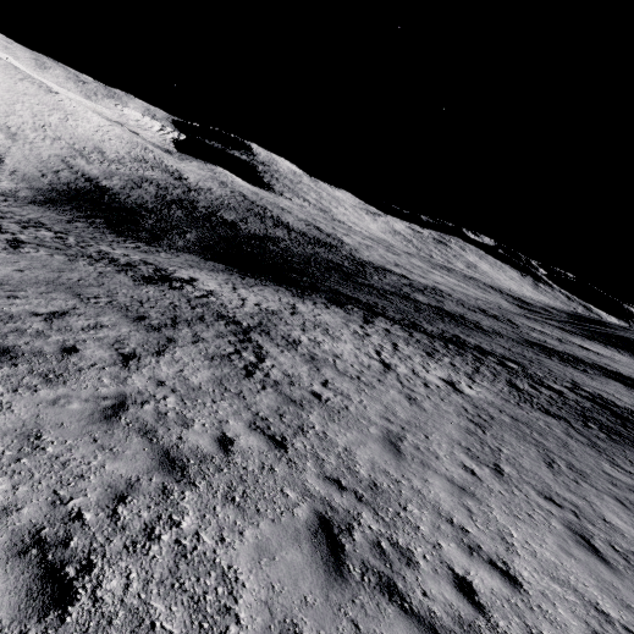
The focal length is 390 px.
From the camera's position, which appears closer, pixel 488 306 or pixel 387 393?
pixel 387 393

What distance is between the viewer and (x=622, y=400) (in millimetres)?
24390

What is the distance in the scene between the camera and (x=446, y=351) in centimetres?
2523

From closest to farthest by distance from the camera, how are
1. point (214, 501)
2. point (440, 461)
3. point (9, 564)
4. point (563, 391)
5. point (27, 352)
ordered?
point (9, 564) < point (214, 501) < point (27, 352) < point (440, 461) < point (563, 391)

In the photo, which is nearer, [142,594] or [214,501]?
[142,594]

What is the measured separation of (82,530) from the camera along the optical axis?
4.12 meters

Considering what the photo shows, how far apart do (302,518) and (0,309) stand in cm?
855

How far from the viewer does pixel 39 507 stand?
166 inches

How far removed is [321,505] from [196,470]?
1.94m

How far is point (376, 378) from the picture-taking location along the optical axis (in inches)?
564

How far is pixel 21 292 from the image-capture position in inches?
426

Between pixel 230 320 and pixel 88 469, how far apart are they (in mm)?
10980

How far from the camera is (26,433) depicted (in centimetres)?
528

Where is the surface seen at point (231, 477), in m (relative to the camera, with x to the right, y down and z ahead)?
(-1.27, 2.39, 5.86)

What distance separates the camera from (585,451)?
1381 cm

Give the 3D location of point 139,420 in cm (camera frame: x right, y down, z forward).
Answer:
(-293, 172, 649)

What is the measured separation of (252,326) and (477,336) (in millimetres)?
26390

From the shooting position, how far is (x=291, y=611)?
4026 mm

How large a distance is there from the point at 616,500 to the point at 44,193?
2912 inches

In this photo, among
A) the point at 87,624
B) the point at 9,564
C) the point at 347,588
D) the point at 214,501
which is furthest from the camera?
the point at 214,501

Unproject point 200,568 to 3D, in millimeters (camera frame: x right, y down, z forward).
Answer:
(-1225, 2665, 4155)

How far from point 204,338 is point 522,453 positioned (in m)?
10.1

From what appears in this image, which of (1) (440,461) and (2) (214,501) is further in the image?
(1) (440,461)
